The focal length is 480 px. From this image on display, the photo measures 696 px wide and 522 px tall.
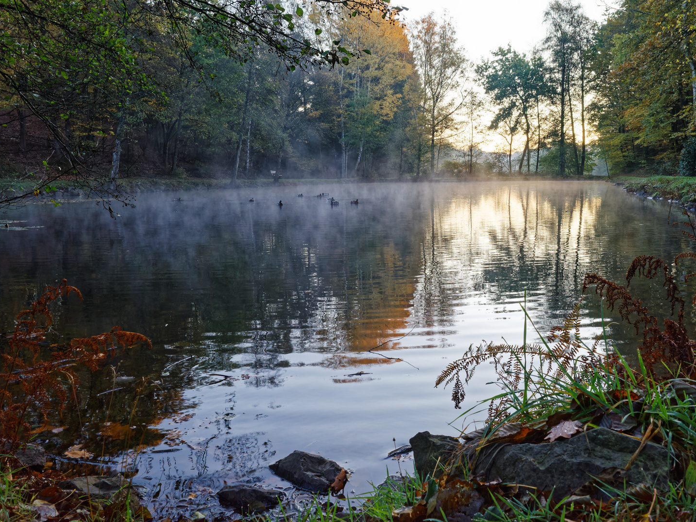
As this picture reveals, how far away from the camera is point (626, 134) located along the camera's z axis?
4243 centimetres

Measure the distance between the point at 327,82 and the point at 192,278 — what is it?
146 feet

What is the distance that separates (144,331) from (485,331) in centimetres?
441

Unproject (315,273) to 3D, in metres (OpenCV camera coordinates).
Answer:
(-0.67, 0.26, 9.95)

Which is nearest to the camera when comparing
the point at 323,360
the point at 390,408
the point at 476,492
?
the point at 476,492

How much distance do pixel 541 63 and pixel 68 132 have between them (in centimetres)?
6060

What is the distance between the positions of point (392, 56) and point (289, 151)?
14.1 metres

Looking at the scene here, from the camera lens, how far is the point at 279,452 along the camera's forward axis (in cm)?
354

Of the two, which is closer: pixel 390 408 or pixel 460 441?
pixel 460 441

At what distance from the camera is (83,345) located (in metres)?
3.63

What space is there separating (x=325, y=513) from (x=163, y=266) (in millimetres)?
9293

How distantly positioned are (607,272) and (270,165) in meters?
47.6

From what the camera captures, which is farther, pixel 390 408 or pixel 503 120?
pixel 503 120

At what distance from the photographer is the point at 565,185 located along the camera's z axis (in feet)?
147

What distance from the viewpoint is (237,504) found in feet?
9.66

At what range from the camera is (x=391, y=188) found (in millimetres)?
45988

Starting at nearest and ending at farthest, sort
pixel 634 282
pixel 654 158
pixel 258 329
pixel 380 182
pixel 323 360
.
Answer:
1. pixel 323 360
2. pixel 258 329
3. pixel 634 282
4. pixel 654 158
5. pixel 380 182

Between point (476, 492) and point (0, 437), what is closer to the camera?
point (476, 492)

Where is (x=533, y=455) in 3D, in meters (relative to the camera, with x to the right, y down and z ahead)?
(0.81, 0.84, 2.05)

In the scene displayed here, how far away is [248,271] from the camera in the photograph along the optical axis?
33.9 ft

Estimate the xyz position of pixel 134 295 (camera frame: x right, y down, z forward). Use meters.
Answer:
(-3.70, 0.59, 8.41)

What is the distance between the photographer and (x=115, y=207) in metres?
26.2

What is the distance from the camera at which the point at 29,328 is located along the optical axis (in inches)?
135
